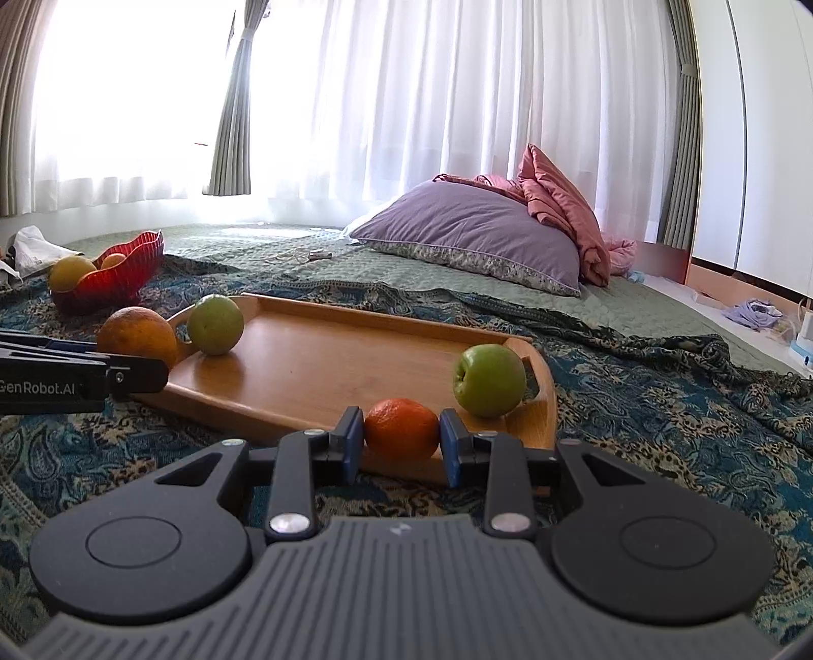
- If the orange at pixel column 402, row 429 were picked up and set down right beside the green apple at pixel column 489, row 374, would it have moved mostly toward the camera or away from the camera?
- away from the camera
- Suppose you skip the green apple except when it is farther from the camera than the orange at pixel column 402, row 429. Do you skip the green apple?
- no
